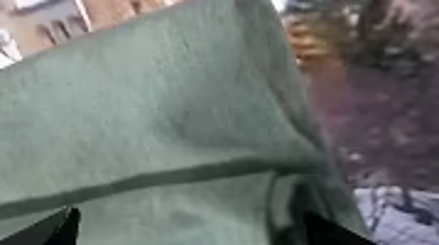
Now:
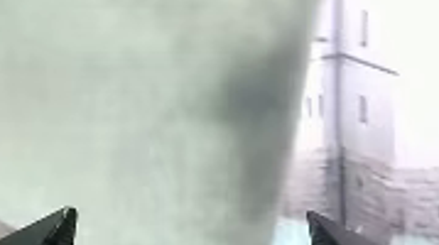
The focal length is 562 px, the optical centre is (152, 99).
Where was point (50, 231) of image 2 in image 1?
on the gripper
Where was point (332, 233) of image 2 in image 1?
on the gripper
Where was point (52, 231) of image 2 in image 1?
on the gripper
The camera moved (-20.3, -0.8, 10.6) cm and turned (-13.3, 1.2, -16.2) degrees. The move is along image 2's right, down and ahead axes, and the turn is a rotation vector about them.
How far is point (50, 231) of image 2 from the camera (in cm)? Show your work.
Same point in image 1: it moves with the camera, so can't triangulate
Depth by eye ≈ 16.9 cm
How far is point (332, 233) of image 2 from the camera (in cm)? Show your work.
Same point in image 1: it moves with the camera, so can't triangulate
Depth by eye ≈ 16.8 cm
